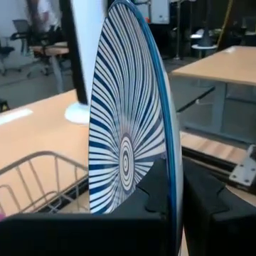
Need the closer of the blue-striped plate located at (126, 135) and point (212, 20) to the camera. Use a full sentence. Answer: Depth-wise, of the blue-striped plate located at (126, 135) and point (212, 20), the nearer is the blue-striped plate located at (126, 135).
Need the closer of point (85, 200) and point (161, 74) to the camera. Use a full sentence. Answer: Depth-wise, of point (85, 200) and point (161, 74), the nearer is point (161, 74).
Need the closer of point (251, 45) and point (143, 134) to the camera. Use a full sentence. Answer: Depth-wise, of point (251, 45) and point (143, 134), the nearer is point (143, 134).
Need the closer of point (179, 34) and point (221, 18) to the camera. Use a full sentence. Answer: Depth-wise, of point (179, 34) and point (221, 18), the nearer is point (221, 18).
